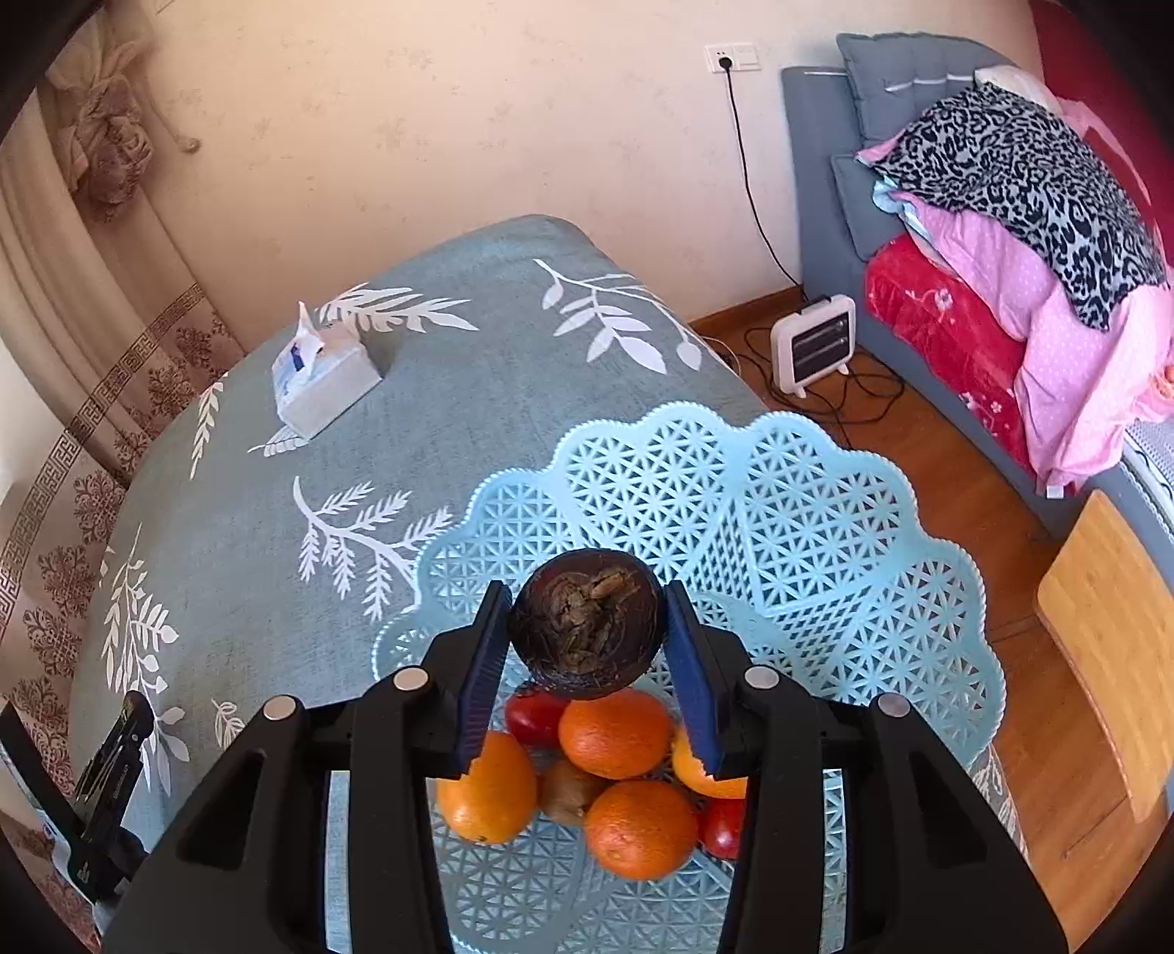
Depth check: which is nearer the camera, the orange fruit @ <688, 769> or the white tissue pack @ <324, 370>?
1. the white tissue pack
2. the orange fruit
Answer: 2
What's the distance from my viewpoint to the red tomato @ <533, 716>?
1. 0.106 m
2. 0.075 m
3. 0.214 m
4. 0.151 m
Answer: 4
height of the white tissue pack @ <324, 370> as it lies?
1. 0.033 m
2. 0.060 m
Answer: 2
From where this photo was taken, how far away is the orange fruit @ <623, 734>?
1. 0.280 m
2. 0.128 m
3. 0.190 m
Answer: 2
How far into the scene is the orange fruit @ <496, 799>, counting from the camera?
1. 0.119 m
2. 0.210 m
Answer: 1
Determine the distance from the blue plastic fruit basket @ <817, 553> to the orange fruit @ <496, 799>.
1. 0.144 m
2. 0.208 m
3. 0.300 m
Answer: 1
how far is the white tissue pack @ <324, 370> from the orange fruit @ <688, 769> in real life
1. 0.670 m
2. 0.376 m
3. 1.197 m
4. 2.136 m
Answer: 2
